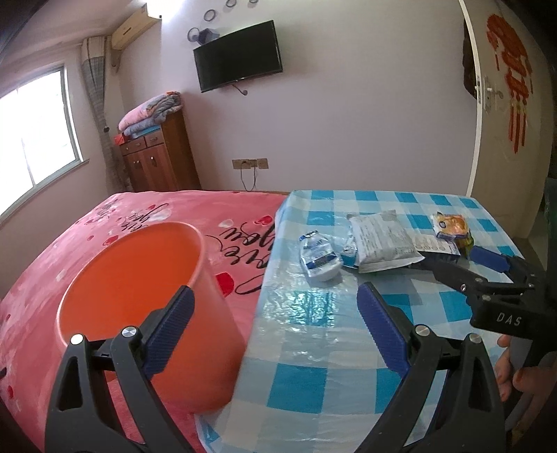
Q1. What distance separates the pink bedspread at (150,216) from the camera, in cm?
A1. Roughly 82 cm.

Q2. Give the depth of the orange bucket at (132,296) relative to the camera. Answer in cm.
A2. Roughly 26 cm.

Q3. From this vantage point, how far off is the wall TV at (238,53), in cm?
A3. Roughly 116 cm.

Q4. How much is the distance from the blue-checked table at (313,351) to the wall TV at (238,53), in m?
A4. Roughly 1.72 m.

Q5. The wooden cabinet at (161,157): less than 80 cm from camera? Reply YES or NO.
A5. NO.

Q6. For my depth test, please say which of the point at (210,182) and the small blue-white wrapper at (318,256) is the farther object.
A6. The point at (210,182).

